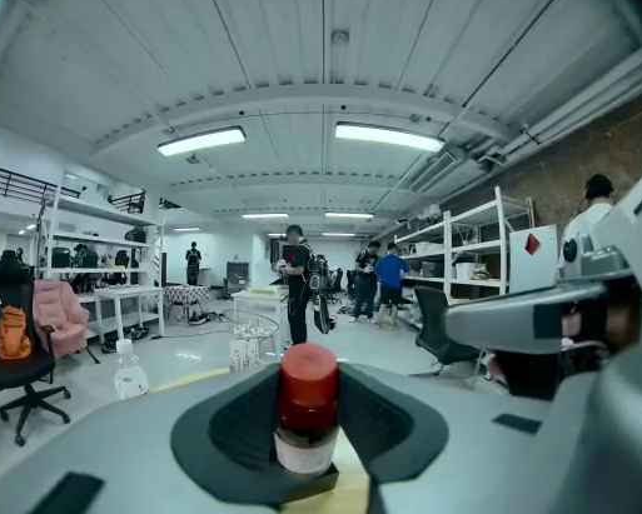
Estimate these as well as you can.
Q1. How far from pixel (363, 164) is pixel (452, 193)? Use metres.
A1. Looks like 1.885 metres.

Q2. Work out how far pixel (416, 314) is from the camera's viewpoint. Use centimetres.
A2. 343.0 centimetres, roughly.

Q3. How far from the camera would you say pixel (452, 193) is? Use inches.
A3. The depth is 129.3 inches.

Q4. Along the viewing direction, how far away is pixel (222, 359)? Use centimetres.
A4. It's about 181.5 centimetres away.

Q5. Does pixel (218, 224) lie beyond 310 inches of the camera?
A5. no

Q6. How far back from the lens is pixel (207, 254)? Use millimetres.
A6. That's 4523 millimetres.

